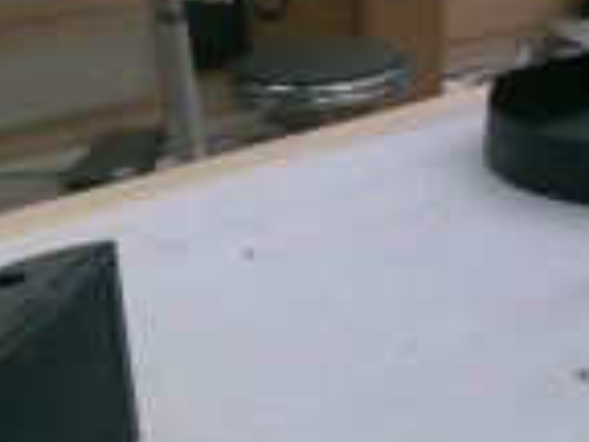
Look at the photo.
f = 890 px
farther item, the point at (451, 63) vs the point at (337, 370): the point at (451, 63)
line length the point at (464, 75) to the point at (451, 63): 0.5 ft
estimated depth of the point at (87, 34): 7.2 ft
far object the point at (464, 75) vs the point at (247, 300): the point at (464, 75)
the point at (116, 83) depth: 6.8 ft
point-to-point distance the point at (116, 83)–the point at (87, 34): 0.7 ft
